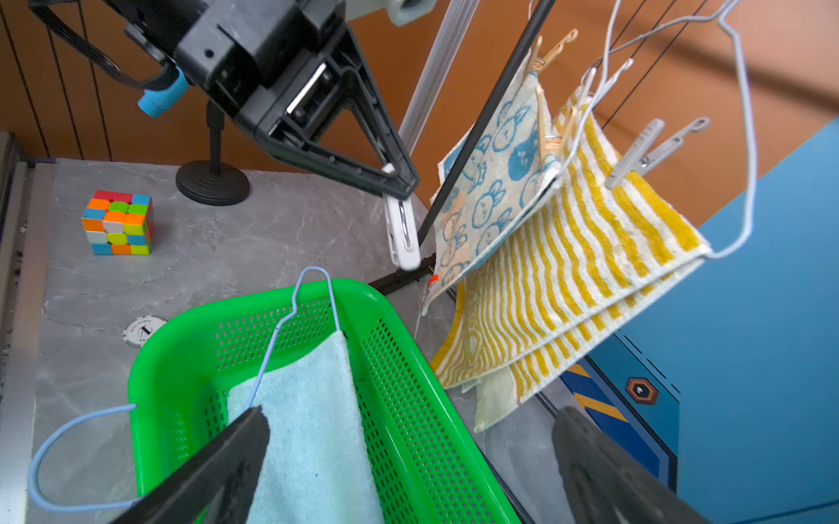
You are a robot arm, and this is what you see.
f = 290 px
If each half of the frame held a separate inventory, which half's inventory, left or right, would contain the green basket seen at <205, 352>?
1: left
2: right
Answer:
1
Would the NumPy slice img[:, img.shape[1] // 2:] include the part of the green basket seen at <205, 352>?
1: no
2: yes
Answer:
1
